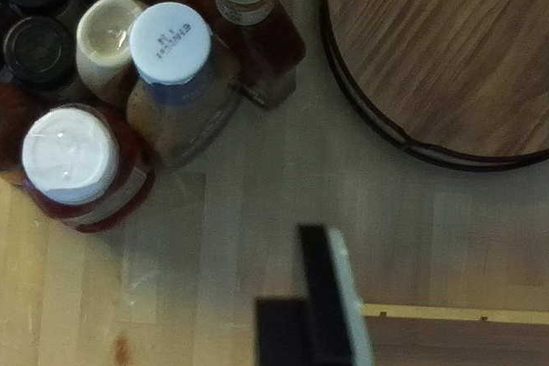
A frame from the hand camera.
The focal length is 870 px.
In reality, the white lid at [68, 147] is 5.5 centimetres wide.
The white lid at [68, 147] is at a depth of 49.4 centimetres.
